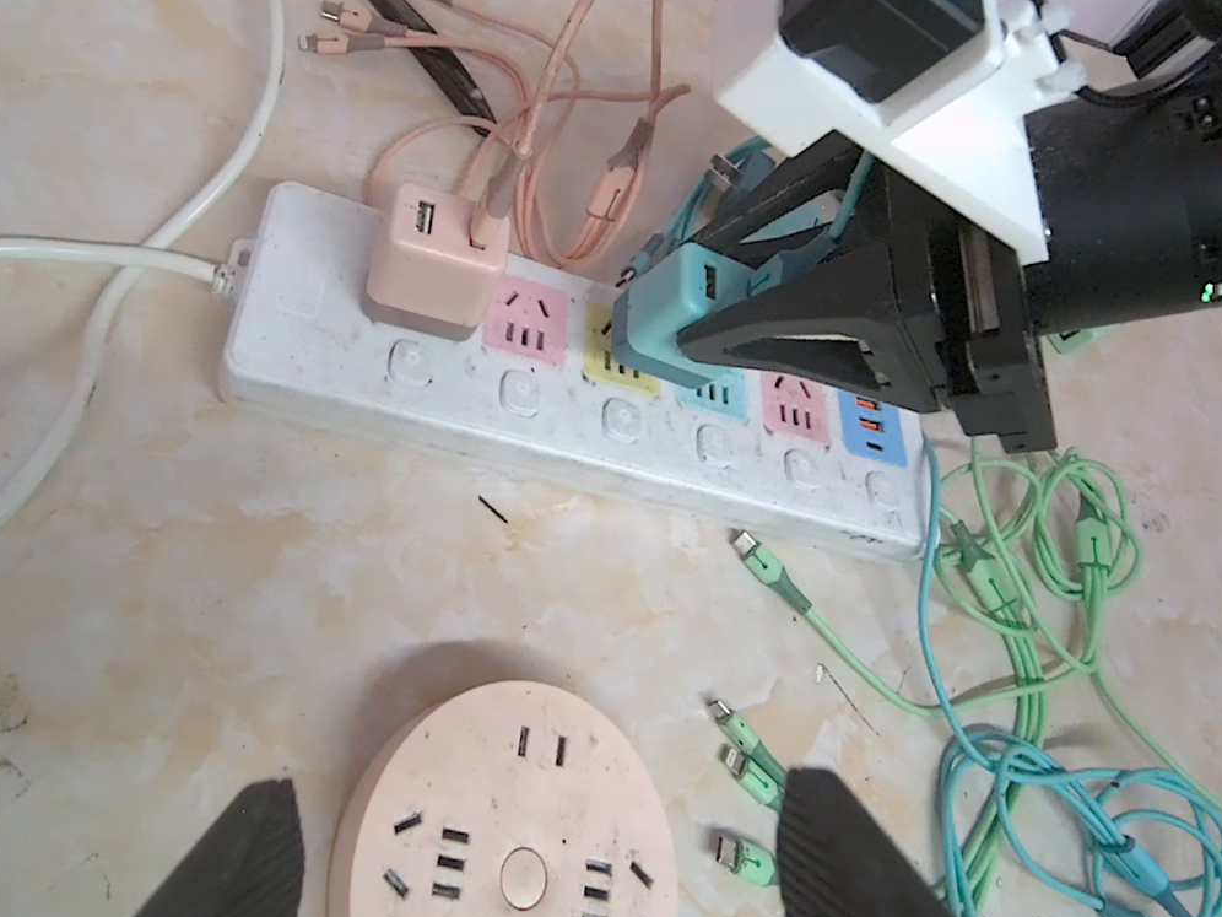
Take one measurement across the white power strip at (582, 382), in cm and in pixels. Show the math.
Physical size ≈ 28.9 cm
Endpoints: (239, 284), (913, 477)
Size in the image = √((913 - 239)² + (477 - 284)²) = 701 px
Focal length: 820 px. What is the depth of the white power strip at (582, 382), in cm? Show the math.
Depth = focal length · physical size / size in the image = 820 · 28.9 / 701 = 33.8 cm
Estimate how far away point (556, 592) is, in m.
0.309
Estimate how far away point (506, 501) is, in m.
0.316
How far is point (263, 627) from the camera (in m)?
0.264
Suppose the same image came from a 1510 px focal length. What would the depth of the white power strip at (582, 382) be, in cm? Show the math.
Depth = focal length · physical size / size in the image = 1510 · 28.9 / 701 = 62.3 cm
